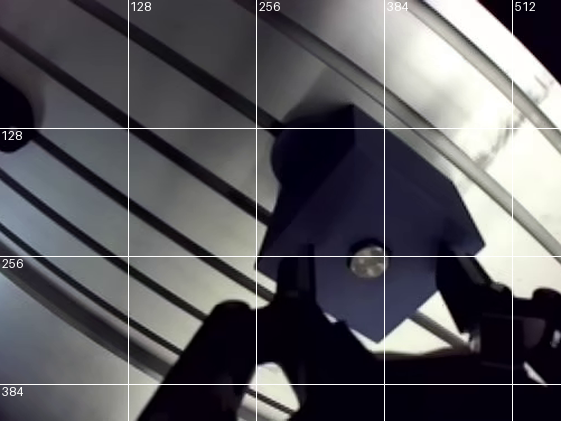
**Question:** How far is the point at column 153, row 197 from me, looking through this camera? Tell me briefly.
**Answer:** Estimated at 27cm.

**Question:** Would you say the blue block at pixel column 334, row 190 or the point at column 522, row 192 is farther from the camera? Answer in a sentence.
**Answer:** That would be the point at column 522, row 192.

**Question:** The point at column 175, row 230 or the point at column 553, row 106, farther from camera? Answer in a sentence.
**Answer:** The more distant is the point at column 175, row 230.

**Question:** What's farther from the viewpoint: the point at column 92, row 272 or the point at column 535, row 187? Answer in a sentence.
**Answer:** The point at column 92, row 272 is more distant.

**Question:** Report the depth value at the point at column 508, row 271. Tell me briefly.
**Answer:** Looks like 25cm.

